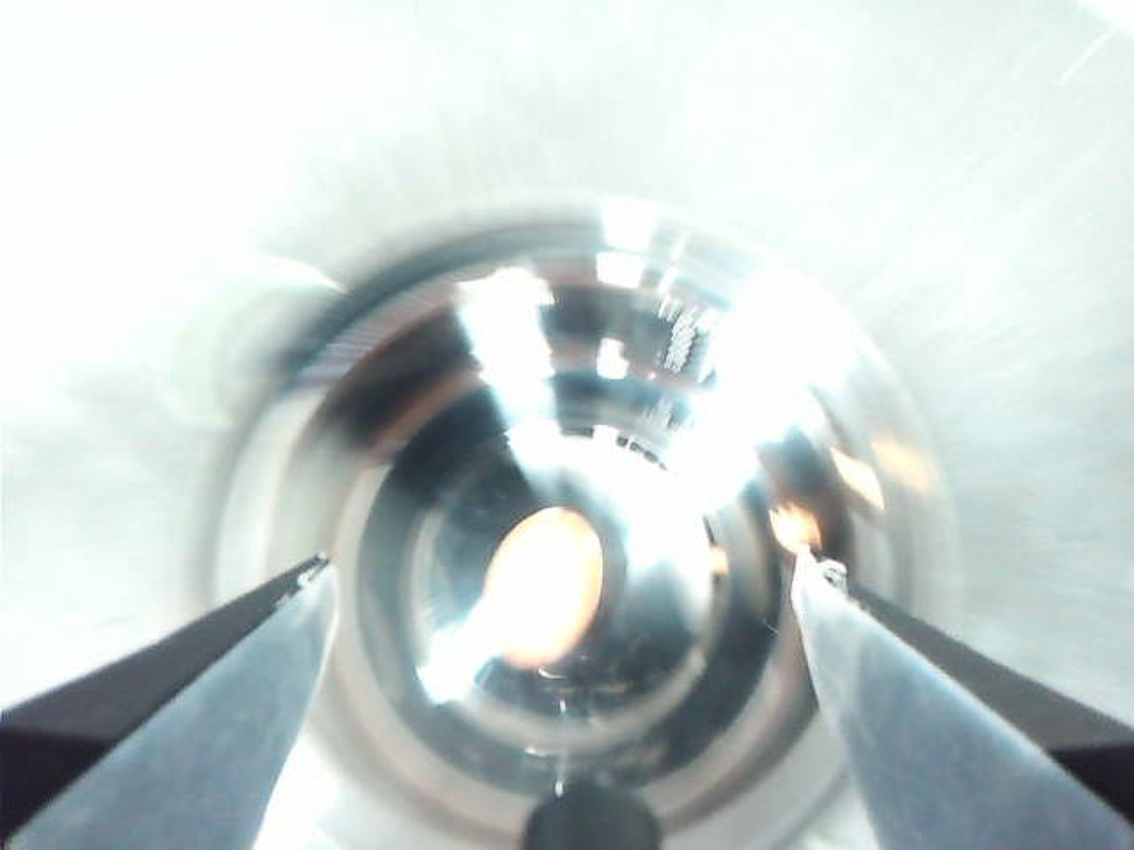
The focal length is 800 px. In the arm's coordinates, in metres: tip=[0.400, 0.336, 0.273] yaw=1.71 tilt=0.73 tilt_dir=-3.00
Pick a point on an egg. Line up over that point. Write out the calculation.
Egg: at (541, 585)
Where the gripper would land: (575, 663)
Offset right in the image ≈ -0.015 m
Offset up in the image ≈ 0.031 m
Image right, in the arm's axes = (cos(yaw), sin(yaw)) = (cos(1.71), sin(1.71)) = (-0.139, 0.990)
Image up, in the arm's axes = (-sin(yaw), cos(yaw)) = (-0.990, -0.139)
Move = offset right × image right + offset up × image up = -0.015 × (-0.139, 0.990) + 0.031 × (-0.990, -0.139) = (-0.029, -0.019) m
Goal = tip + move = (0.400, 0.336) + (-0.029, -0.019) = (0.371, 0.317) m
Length of the move = √((-0.029)² + (-0.019)²) = 0.035 m
Lined up before moving (within 0.02 m)? 0.035 ≥ 0.02, so no
